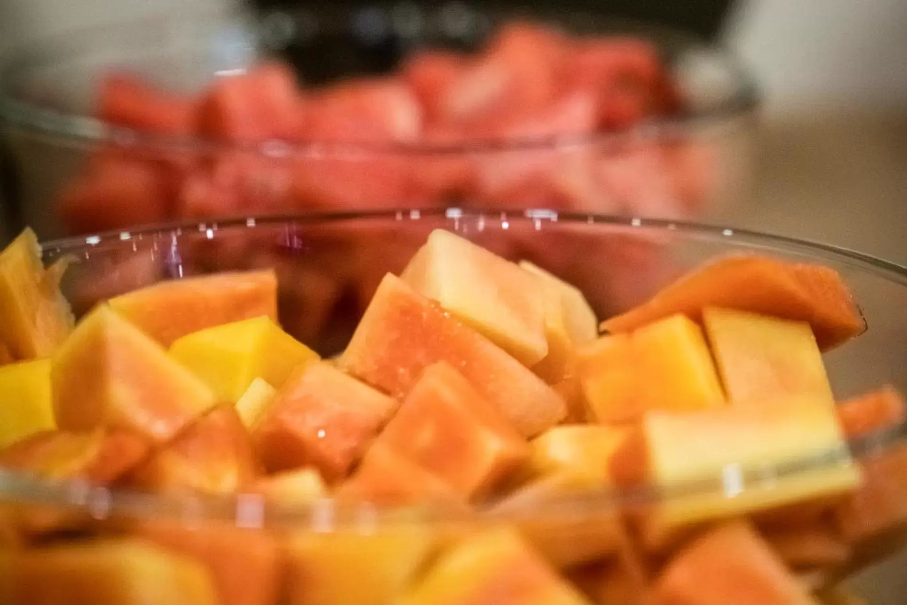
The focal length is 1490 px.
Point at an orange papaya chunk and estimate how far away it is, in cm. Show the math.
Location: (756, 297)
Endpoints: (602, 322), (853, 298)
Size in the image = sqrt((853 - 602)**2 + (322 - 298)**2) = 252 px
Physical size ~ 5.2 cm
Distance from the camera = focal length * physical size / size in the image = 1490 * 5.2 / 252 = 30.7 cm
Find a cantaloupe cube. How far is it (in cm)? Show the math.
Location: (453, 342)
Endpoints: (362, 320), (565, 413)
Size in the image = sqrt((565 - 362)**2 + (413 - 320)**2) = 223 px
Physical size ~ 4.6 cm
Distance from the camera = focal length * physical size / size in the image = 1490 * 4.6 / 223 = 30.7 cm
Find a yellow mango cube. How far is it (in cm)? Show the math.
Location: (241, 355)
Endpoints: (174, 357), (316, 354)
Size in the image = sqrt((316 - 174)**2 + (357 - 354)**2) = 142 px
Physical size ~ 3.0 cm
Distance from the camera = focal length * physical size / size in the image = 1490 * 3.0 / 142 = 31.5 cm
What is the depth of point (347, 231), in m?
0.38
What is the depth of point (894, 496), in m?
0.26
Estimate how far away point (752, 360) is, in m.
0.30
